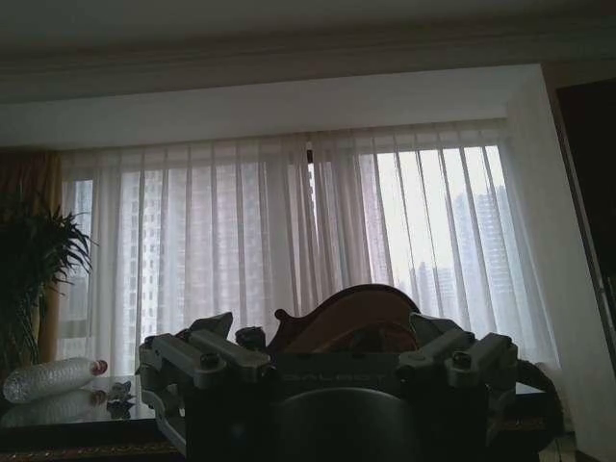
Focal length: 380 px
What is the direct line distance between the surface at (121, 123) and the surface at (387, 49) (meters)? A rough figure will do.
1.8 meters

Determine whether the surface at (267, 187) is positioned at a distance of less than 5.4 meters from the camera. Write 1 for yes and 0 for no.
1

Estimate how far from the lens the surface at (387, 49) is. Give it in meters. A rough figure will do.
2.1 meters

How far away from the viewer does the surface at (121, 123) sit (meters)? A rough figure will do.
2.5 meters

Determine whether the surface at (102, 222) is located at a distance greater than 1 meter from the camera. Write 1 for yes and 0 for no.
1

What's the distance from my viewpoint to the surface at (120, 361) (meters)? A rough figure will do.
2.7 meters

